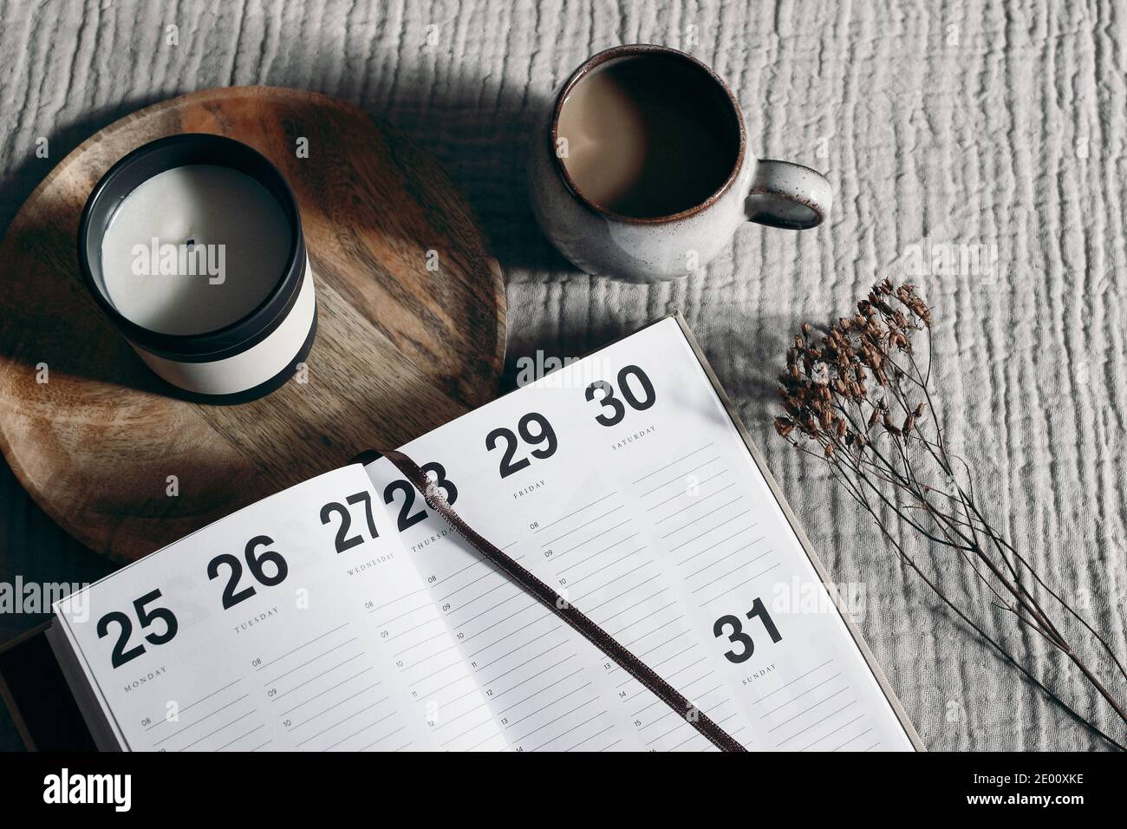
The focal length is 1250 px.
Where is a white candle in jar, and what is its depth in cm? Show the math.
Location: (192, 250)
Endpoints: (105, 290), (281, 211)
Apparent span = sqrt((281 - 105)^2 + (290 - 211)^2) = 193 px
Actual span: about 7.0 cm
Depth = focal length * actual span / apparent span = 1250 * 7.0 / 193 = 45.3 cm
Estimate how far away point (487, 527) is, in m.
0.481
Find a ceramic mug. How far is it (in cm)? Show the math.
Location: (688, 222)
Endpoints: (530, 184), (829, 184)
Apparent span = 829 - 530 = 299 px
Actual span: about 11.5 cm
Depth = focal length * actual span / apparent span = 1250 * 11.5 / 299 = 48.1 cm
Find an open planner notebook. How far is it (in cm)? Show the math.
Location: (461, 629)
Endpoints: (55, 642), (812, 561)
Apparent span = sqrt((812 - 55)^2 + (642 - 561)^2) = 761 px
Actual span: about 29.1 cm
Depth = focal length * actual span / apparent span = 1250 * 29.1 / 761 = 47.8 cm
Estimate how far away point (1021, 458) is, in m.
0.547
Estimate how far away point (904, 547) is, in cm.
53.5
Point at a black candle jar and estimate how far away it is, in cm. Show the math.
Location: (236, 304)
Endpoints: (146, 145), (263, 393)
Apparent span = sqrt((263 - 146)^2 + (393 - 145)^2) = 274 px
Actual span: about 9.9 cm
Depth = focal length * actual span / apparent span = 1250 * 9.9 / 274 = 45.2 cm
